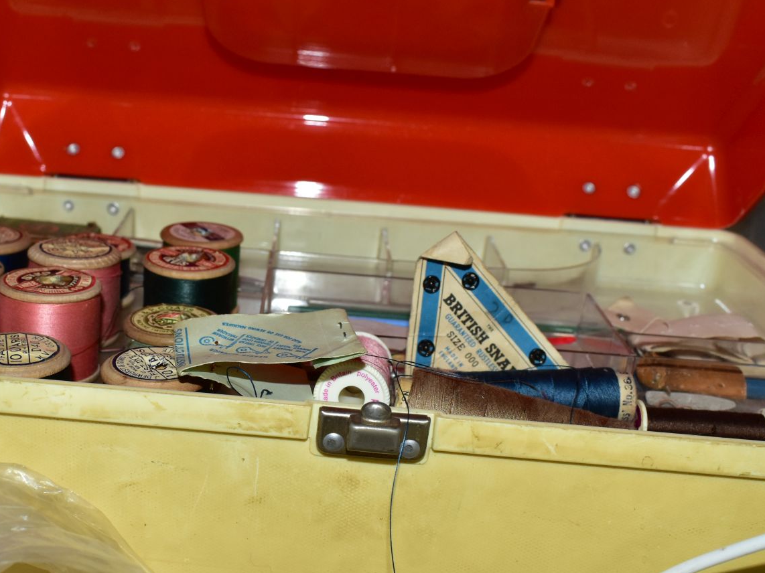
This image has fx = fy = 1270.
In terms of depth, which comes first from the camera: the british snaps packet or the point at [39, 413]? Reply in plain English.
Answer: The point at [39, 413] is nearer the lens.
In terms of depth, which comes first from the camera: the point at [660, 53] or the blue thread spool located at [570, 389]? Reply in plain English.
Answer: The blue thread spool located at [570, 389] is nearer the lens.
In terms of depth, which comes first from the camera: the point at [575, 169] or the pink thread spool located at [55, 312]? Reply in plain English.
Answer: The pink thread spool located at [55, 312] is nearer the lens.
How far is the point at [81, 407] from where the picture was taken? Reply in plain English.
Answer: 30.2 centimeters from the camera.
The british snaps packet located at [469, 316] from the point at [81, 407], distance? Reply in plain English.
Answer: Roughly 12.4 centimeters.
